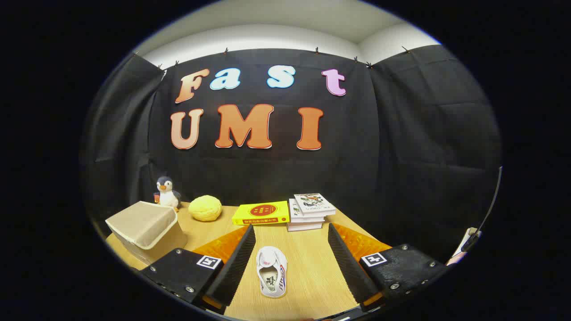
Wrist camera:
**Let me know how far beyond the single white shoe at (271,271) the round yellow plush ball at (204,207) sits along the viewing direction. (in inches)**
10.7 inches

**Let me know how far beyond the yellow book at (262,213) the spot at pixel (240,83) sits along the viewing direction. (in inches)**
6.1 inches

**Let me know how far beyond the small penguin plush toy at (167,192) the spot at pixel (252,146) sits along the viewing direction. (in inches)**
11.5 inches

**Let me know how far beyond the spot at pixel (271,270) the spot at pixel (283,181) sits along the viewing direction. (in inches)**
24.3 inches

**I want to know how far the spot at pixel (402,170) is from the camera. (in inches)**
29.8 inches

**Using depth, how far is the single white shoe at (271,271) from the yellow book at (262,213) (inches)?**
14.5 inches

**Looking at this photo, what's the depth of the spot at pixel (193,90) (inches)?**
30.4 inches

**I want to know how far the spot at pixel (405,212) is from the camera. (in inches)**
27.8 inches

